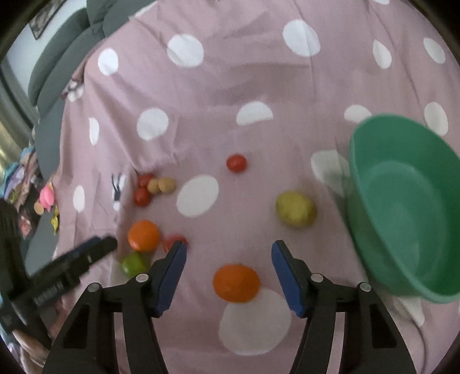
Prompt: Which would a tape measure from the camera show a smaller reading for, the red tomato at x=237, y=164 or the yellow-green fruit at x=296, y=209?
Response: The yellow-green fruit

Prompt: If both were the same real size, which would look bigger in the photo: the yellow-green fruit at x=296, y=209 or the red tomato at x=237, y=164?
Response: The yellow-green fruit

